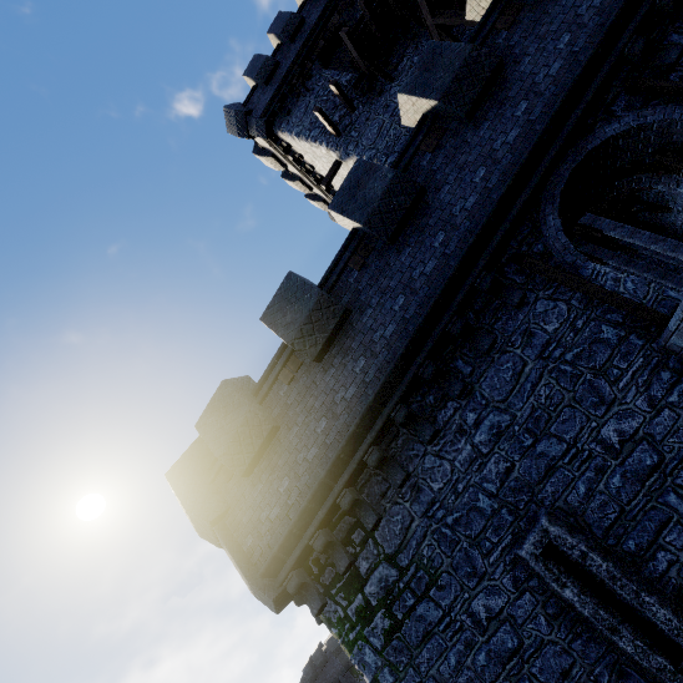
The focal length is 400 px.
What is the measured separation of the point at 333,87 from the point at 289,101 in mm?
4703

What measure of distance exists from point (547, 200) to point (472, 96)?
2.68 metres

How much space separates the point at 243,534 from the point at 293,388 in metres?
3.25

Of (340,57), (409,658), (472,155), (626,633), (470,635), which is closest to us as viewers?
(626,633)

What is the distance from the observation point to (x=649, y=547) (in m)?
5.59

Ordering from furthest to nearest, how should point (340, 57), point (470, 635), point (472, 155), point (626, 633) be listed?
point (340, 57)
point (472, 155)
point (470, 635)
point (626, 633)

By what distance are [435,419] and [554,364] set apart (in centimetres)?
233

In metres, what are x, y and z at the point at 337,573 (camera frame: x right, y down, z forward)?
(-0.07, 4.53, 8.06)

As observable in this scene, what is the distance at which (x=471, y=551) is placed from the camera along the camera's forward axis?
269 inches

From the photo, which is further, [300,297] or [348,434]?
[300,297]

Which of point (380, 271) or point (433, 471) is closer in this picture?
point (433, 471)

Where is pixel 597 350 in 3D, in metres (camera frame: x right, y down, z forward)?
(4.22, 0.15, 6.40)

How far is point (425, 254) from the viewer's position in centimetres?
794

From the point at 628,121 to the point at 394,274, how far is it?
16.4ft

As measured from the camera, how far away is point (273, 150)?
2164 centimetres

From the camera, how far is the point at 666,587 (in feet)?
17.8

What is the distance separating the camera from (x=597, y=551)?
19.0 ft

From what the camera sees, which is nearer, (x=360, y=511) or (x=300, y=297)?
(x=360, y=511)

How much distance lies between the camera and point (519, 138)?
738 centimetres

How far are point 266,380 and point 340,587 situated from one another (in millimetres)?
4527

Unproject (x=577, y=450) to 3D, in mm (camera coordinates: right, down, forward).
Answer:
(3768, 1729, 6285)

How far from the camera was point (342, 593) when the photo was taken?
7.92 meters

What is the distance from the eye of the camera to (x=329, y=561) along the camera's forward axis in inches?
323
